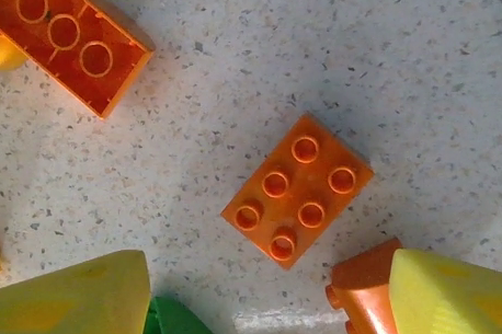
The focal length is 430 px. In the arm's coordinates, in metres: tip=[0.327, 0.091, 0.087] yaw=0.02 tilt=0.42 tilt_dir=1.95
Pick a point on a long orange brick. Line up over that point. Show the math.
Long orange brick: at (70, 44)
Going straight down, the gripper lands at: (293, 200)
Gap right in the image ≈ -0.082 m
Gap up in the image ≈ 0.057 m
Image right, in the arm's axes = (cos(yaw), sin(yaw)) = (cos(0.02), sin(0.02)) = (1.000, 0.020)
Image up, in the arm's axes = (-sin(yaw), cos(yaw)) = (-0.020, 1.000)
Move = gap right × image right + gap up × image up = -0.082 × (1.000, 0.020) + 0.057 × (-0.020, 1.000) = (-0.083, 0.055) m
Target = tip + move = (0.327, 0.091) + (-0.083, 0.055) = (0.244, 0.146) m
Distance to move = √((-0.083)² + 0.055²) = 0.100 m
Lined up before moving (within 0.02 m)? 0.100 ≥ 0.02, so no
